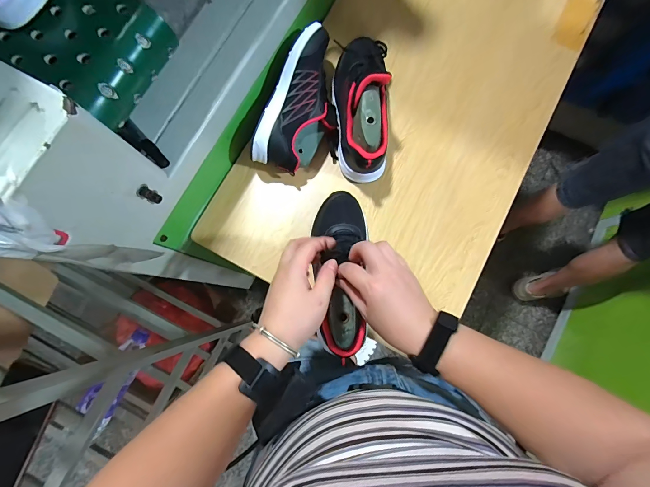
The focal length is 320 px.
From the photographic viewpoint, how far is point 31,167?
269 millimetres

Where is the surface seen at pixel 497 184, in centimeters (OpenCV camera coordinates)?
(31.6, -10.8, 58.3)

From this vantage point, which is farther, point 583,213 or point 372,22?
point 583,213

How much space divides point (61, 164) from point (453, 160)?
560mm

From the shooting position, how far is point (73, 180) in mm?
314

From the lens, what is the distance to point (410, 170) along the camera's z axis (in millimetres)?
576

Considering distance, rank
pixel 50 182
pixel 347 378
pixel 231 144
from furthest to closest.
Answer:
pixel 231 144 > pixel 347 378 > pixel 50 182

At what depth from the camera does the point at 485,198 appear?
576 mm

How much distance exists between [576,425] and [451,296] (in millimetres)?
264

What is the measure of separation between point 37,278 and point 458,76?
35.32 inches

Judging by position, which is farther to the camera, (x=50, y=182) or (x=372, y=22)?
(x=372, y=22)

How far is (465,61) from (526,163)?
0.721 feet

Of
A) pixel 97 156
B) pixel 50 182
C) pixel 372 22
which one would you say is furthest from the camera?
pixel 372 22

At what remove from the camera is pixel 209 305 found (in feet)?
3.721

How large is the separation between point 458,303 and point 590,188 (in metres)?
0.562

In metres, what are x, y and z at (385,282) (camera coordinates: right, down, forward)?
(0.068, 0.044, 0.357)

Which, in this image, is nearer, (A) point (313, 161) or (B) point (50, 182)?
(B) point (50, 182)

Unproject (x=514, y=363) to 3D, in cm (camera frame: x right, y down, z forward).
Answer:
(18.9, 12.0, 31.8)

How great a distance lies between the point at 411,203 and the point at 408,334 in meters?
0.283

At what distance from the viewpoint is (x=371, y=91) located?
1.595 ft

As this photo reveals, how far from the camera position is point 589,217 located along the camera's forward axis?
1359 mm

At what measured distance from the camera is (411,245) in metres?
0.554

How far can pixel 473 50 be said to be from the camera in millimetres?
593
